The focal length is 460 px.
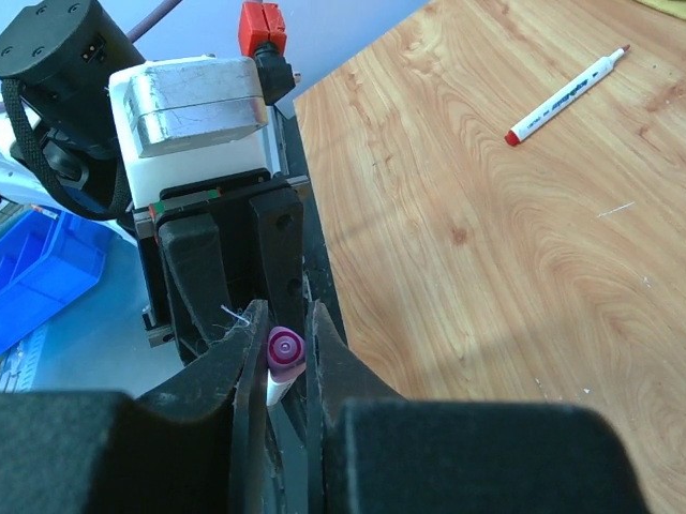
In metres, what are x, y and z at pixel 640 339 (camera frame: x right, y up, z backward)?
(0.166, -0.047, -0.271)

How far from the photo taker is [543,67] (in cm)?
41.2

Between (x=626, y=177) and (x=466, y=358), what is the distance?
163 millimetres

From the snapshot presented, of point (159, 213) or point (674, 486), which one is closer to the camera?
point (159, 213)

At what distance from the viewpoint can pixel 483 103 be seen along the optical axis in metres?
0.429

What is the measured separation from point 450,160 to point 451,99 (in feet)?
0.259

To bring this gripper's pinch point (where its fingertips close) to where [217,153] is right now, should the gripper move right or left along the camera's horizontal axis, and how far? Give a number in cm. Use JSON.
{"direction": "left", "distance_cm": 3.4}

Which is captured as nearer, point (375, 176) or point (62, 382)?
point (375, 176)

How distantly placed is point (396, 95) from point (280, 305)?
0.370m

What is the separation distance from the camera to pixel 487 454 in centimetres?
3.2

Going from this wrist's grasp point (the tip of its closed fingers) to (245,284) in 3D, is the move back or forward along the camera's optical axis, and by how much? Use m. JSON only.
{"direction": "forward", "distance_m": 0.064}

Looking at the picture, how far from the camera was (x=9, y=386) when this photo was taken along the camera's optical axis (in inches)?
26.02

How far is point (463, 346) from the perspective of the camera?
324mm

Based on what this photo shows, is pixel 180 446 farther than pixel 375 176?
No

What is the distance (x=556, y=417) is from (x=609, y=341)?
0.284 metres

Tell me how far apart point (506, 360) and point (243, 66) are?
0.799 feet

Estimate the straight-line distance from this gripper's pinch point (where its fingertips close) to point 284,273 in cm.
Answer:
5.7

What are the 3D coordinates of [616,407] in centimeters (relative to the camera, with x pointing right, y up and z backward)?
(14.8, -8.2, -26.1)

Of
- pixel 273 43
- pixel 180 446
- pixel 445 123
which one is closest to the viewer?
pixel 180 446

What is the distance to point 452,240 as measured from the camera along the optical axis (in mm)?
373

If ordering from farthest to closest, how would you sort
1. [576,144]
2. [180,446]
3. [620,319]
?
[576,144] → [620,319] → [180,446]

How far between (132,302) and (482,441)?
24.56 inches

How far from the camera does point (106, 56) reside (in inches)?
7.67

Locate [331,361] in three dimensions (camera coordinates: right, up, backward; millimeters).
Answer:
(-2, -21, -95)

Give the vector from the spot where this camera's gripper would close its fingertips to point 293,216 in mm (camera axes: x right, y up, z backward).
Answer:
(-4, 36, -47)

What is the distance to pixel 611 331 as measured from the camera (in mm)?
280

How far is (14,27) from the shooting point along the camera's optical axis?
0.675 feet
